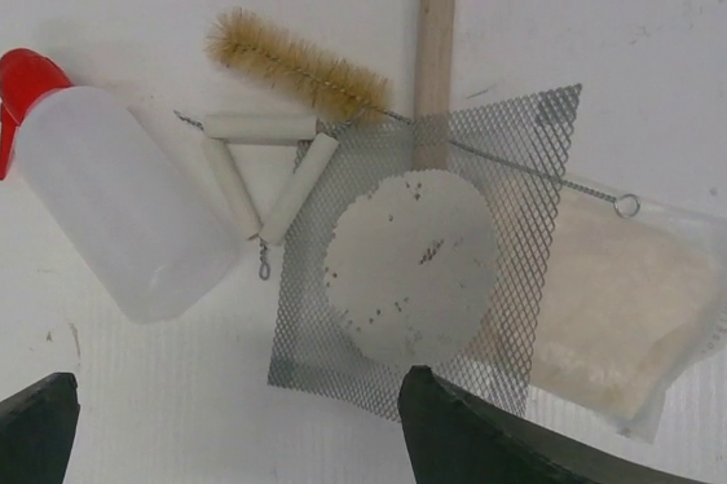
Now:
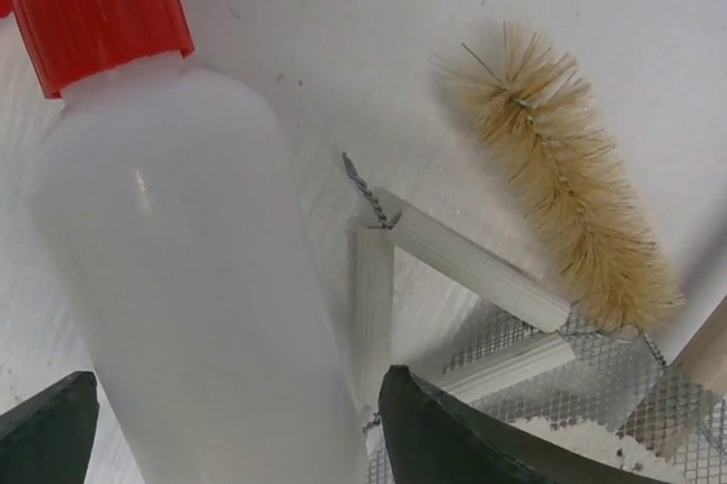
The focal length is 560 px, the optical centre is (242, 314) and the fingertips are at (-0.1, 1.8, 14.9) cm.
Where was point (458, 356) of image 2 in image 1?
[288, 184]
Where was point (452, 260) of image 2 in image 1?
[245, 129]
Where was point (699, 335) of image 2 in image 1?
[416, 90]
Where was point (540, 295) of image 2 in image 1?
[296, 120]
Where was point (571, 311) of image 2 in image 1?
[317, 117]
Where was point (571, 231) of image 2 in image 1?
[304, 85]
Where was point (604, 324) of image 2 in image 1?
[351, 116]
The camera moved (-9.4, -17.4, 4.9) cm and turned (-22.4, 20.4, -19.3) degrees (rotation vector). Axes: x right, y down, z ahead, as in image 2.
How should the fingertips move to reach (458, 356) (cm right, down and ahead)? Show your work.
Same point in image 1: (288, 184)
Lens distortion: small
Corrected for the turn = (288, 184) rotated by (22.4, -20.4, 19.3) degrees = (169, -97)
Parallax in y = -97 - 356 = -453 px
Pixels from centre = -97 - 314 = -411 px
Depth = (focal length * move down - pixels from centre * move ahead) / parallax = (560 * (-17.4) - (-411) * 4.9) / (-453) = (-9744 - (-2013.9)) / (-453) = -7730.1 / (-453) = 17.1 cm
Right of the camera = (x - centre x) * depth / focal length = (458 - 242) * 17.1 / 560 = 6.6 cm
Down from the camera = (y - centre y) * depth / focal length = (356 - 314) * 17.1 / 560 = 1.3 cm
From the fingertips = (right, down, depth) - fingertips = (6.6, 1.3, 17.1) - (-0.1, 1.8, 14.9) = (6.7, -0.5, 2.2) cm
Is that point where the fingertips would close? no
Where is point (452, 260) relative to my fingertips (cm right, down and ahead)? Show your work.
Same point in image 1: (245, 129)
Lens distortion: small
Corrected for the turn = (245, 129) rotated by (22.4, -20.4, 19.3) degrees = (141, -206)
Parallax in y = -206 - 260 = -466 px
Pixels from centre = -206 - 314 = -520 px
Depth = (focal length * move down - pixels from centre * move ahead) / parallax = (560 * (-17.4) - (-520) * 4.9) / (-466) = (-9744 - (-2548)) / (-466) = -7196 / (-466) = 15.4 cm
Right of the camera = (x - centre x) * depth / focal length = (452 - 242) * 15.4 / 560 = 5.8 cm
Down from the camera = (y - centre y) * depth / focal length = (260 - 314) * 15.4 / 560 = -1.5 cm
From the fingertips = (right, down, depth) - fingertips = (5.8, -1.5, 15.4) - (-0.1, 1.8, 14.9) = (5.9, -3.3, 0.5) cm
Is that point where the fingertips would close? no
